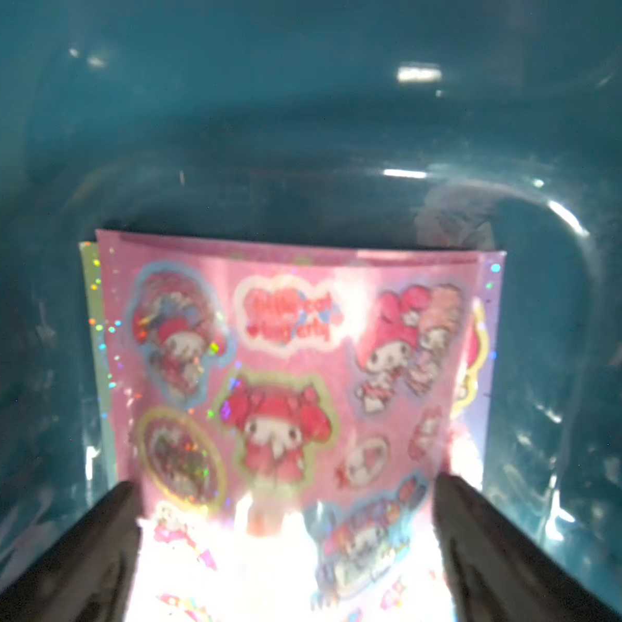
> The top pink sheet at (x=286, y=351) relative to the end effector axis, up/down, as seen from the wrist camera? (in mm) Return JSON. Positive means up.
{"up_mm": 45}
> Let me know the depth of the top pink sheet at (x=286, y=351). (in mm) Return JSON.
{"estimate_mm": 75}
